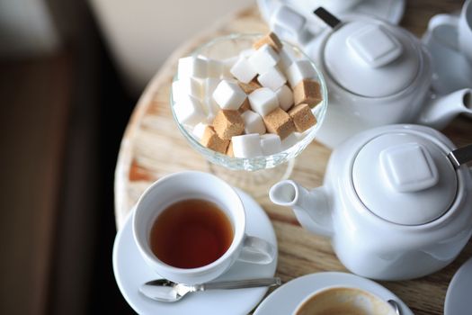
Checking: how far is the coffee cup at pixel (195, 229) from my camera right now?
That's 23.1 in.
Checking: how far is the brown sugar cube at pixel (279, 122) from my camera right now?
That's 22.3 in.
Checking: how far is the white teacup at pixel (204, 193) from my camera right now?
That's 22.5 in.
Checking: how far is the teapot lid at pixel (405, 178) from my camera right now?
That's 20.0 in.
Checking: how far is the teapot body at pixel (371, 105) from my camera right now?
That's 22.4 in.
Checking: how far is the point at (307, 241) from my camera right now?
That's 23.9 in.
